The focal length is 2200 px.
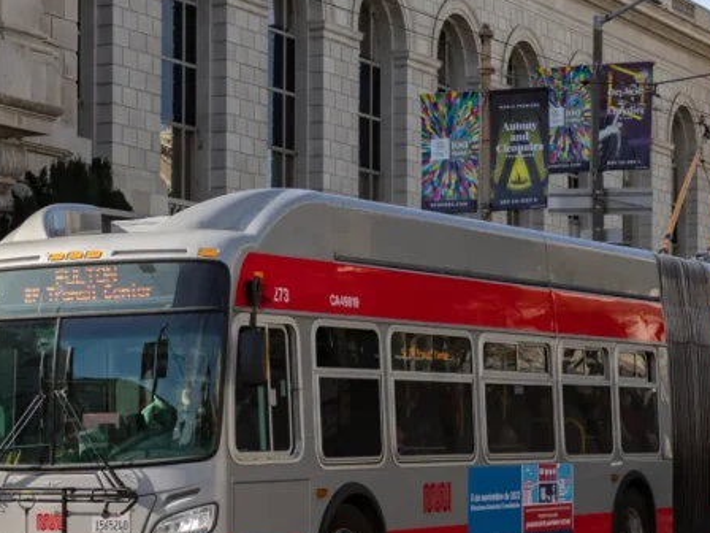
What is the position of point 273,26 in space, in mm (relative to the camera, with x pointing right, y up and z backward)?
(-1409, 4147, -37979)

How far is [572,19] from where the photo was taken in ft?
160

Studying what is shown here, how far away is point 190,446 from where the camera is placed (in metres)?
15.3

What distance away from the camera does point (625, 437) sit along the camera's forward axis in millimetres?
21450

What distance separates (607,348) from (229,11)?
15.5 metres

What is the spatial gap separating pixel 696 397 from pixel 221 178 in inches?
540

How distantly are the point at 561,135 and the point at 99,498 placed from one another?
1947 centimetres

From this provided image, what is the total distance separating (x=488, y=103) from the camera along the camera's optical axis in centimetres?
3211

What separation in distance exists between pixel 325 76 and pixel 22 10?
11.4 m

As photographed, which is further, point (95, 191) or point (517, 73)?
point (517, 73)

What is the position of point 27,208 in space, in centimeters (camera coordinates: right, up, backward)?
(-416, 74, -2789)

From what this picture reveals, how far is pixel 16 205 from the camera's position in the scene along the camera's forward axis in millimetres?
27810

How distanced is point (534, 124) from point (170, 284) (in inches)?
664

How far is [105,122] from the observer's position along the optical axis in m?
32.0

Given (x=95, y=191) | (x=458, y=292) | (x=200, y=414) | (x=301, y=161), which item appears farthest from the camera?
(x=301, y=161)

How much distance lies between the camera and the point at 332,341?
16.8 m

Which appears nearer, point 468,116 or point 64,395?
point 64,395

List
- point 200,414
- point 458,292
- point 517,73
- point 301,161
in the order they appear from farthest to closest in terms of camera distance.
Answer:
point 517,73 → point 301,161 → point 458,292 → point 200,414

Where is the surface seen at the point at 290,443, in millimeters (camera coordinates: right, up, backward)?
(-469, -1292, -16096)

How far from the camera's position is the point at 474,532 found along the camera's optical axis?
61.6 feet

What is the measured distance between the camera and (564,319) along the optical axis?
2046cm

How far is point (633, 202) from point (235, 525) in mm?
18789

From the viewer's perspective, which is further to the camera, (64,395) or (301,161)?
(301,161)
